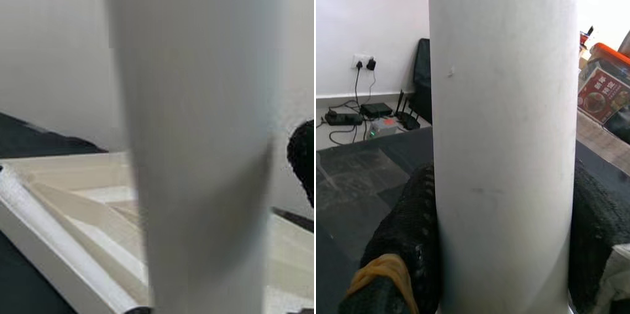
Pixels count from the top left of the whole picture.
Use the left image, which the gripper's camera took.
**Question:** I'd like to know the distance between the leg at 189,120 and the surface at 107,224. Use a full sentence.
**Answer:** The 3D distance between the leg at 189,120 and the surface at 107,224 comes to 56.6 cm.

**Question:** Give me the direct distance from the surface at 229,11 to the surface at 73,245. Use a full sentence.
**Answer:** A straight line from the surface at 229,11 to the surface at 73,245 would be 47.7 cm long.

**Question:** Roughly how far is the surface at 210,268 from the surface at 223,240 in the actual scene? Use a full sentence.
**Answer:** The estimated distance from the surface at 223,240 to the surface at 210,268 is 0.7 cm.

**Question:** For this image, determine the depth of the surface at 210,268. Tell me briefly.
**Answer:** The depth of the surface at 210,268 is 10.8 cm.

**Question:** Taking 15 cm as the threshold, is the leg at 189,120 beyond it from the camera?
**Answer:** no

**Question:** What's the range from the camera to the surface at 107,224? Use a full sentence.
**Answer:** From the look of it, the surface at 107,224 is 64.6 cm from the camera.

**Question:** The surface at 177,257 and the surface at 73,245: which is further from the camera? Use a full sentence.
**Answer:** Between the surface at 177,257 and the surface at 73,245, the greater distance from the camera belongs to the surface at 73,245.

